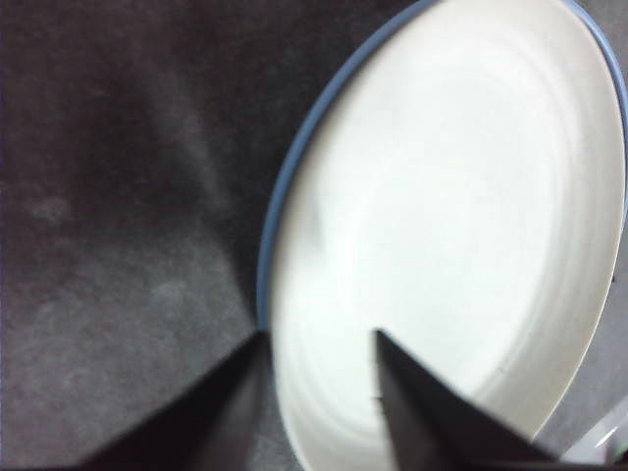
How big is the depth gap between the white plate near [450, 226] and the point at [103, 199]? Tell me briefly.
2.0 in farther.
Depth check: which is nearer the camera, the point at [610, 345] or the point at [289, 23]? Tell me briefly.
The nearer one is the point at [289, 23].
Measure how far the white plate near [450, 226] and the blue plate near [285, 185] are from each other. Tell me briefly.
It comes to 3.0 in.
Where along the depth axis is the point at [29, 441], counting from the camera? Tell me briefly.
About 5.5 in.
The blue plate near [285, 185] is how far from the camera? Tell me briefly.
It's 5.7 in away.
